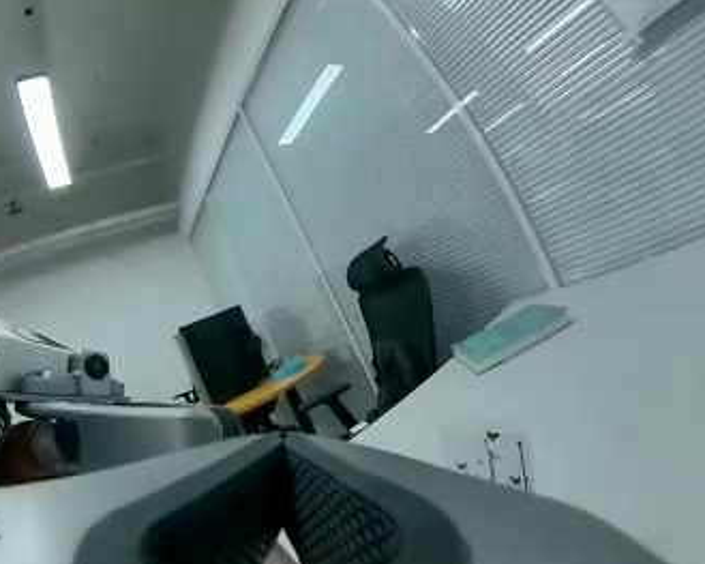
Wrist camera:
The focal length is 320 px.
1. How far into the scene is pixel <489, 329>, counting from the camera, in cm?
84.4 centimeters
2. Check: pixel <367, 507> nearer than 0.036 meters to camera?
no
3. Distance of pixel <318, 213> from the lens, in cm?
180.5 centimeters
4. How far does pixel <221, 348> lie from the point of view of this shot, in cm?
175.2 centimeters
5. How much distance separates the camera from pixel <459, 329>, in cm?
134.7 centimeters
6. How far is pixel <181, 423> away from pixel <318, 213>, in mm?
1755 millimeters
